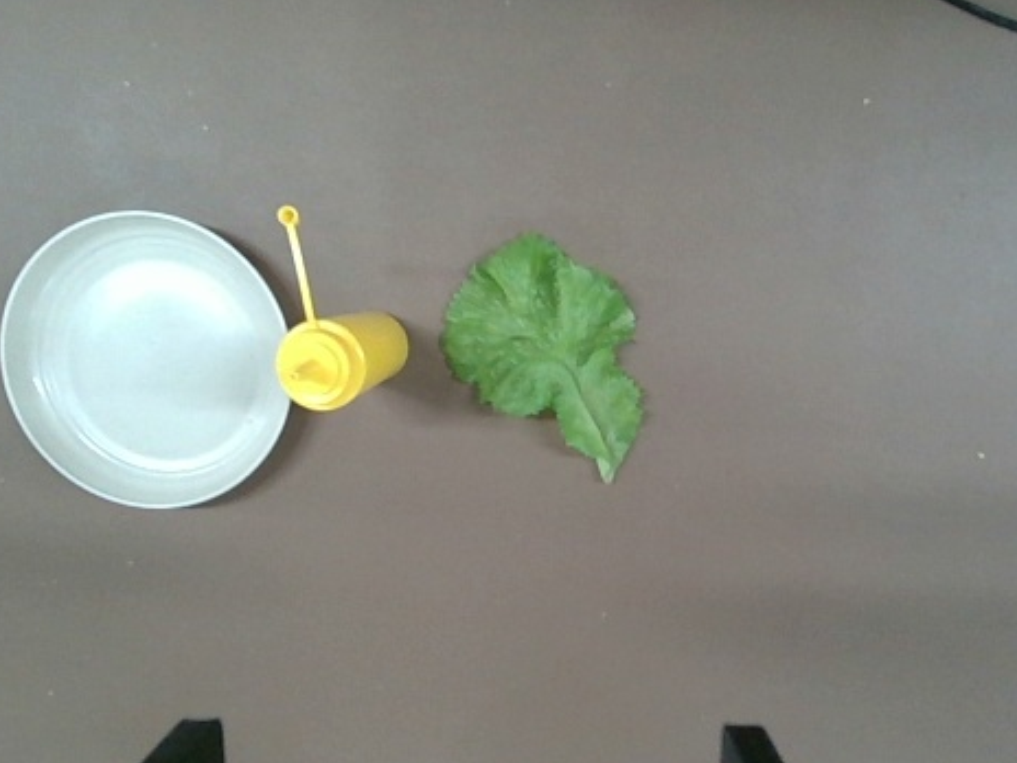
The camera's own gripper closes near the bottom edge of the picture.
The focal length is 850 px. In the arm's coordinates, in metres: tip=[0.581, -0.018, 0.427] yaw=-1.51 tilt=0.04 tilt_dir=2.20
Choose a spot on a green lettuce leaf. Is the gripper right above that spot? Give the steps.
Green lettuce leaf: at (538, 323)
Spot straight below the gripper: (537, 435)
Error right in the image ≈ 0.002 m
Error up in the image ≈ 0.077 m
Image right, in the arm's axes = (cos(yaw), sin(yaw)) = (cos(-1.51), sin(-1.51)) = (0.061, -0.998)
Image up, in the arm's axes = (-sin(yaw), cos(yaw)) = (0.998, 0.061)
Move = error right × image right + error up × image up = 0.002 × (0.061, -0.998) + 0.077 × (0.998, 0.061) = (0.077, 0.003) m
Target = tip + move = (0.581, -0.018) + (0.077, 0.003) = (0.658, -0.015) m
Distance to move = √(0.077² + 0.003²) = 0.077 m
Lined up (within 0.02 m)? 0.077 ≥ 0.02, so no
